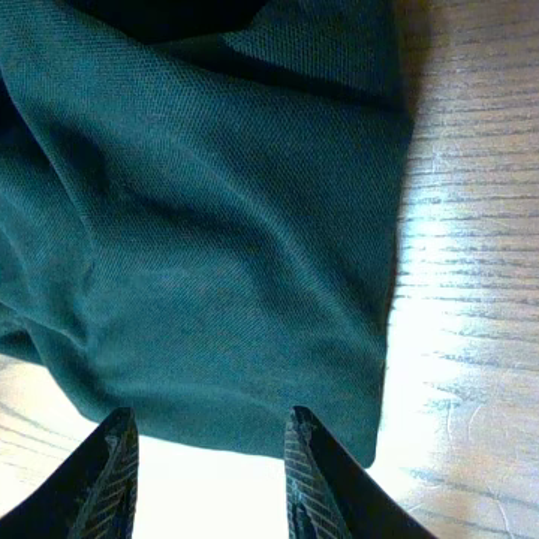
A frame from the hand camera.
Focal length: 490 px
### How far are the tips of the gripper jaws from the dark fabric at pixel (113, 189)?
My estimate: 9.6 centimeters.

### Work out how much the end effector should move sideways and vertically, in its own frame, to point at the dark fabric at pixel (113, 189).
Shift 3.4 centimeters left and 2.8 centimeters up.

